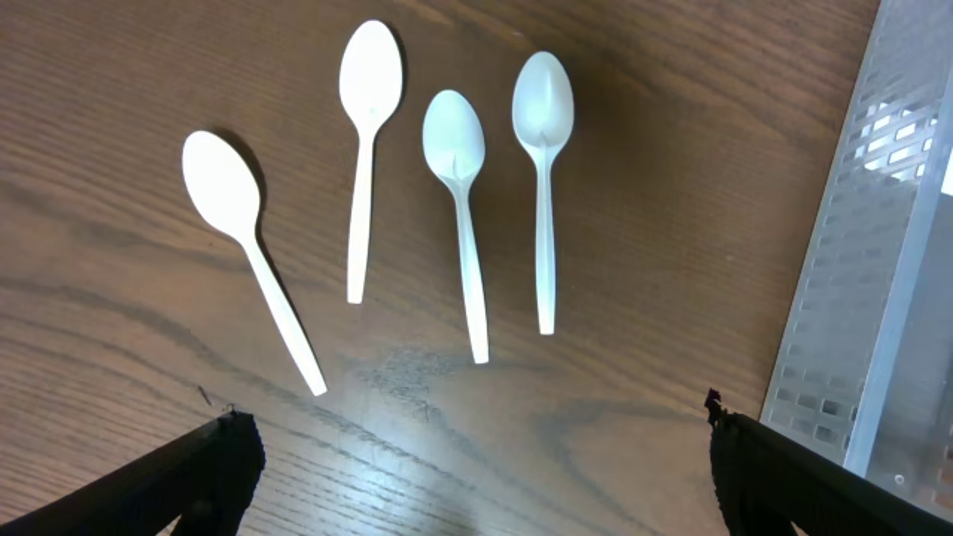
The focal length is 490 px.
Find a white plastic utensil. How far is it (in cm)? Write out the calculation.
Location: (544, 90)
Opposite edges: (543, 52), (543, 332)
Size in the image = 332 - 52 = 280 px
Actual size ≈ 16.9 cm
Depth = focal length * actual size / size in the image = 490 * 16.9 / 280 = 29.6 cm
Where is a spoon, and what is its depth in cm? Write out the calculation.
Location: (219, 179)
Opposite edges: (195, 133), (324, 390)
Size in the image = sqrt((324 - 195)^2 + (390 - 133)^2) = 288 px
Actual size ≈ 16.9 cm
Depth = focal length * actual size / size in the image = 490 * 16.9 / 288 = 28.8 cm
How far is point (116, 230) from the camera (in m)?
0.29
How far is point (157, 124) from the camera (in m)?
0.29
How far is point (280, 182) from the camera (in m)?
0.29
